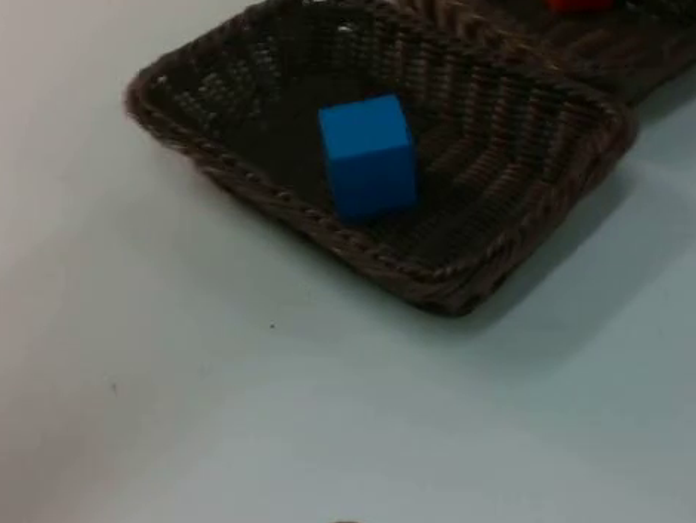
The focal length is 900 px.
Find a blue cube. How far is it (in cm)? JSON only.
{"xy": [369, 156], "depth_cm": 52.9}
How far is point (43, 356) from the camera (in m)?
0.52
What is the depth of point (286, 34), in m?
0.65
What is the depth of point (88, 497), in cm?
45.6
